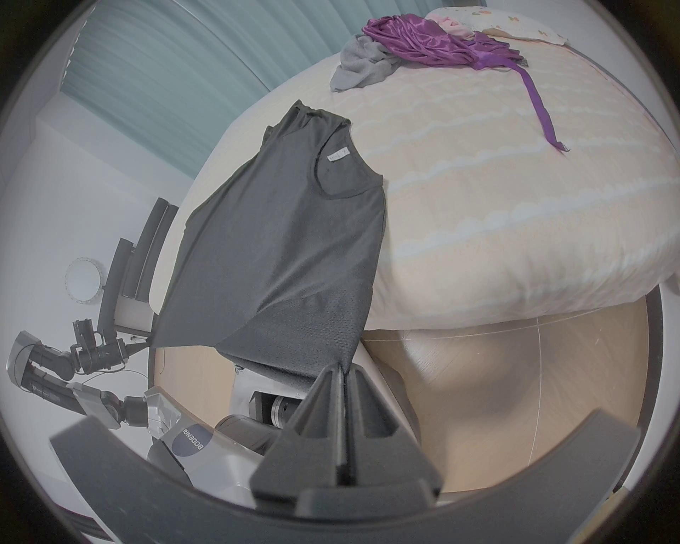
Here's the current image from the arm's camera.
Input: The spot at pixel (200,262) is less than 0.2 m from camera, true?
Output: No.
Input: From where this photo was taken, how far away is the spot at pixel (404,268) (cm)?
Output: 15.7 cm.
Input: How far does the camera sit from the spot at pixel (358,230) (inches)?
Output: 7.1 in.
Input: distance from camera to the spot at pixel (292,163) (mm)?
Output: 287 mm.
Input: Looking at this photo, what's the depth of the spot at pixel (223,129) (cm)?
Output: 141.8 cm.
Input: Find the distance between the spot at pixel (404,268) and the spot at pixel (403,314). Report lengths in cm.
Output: 4.7 cm.
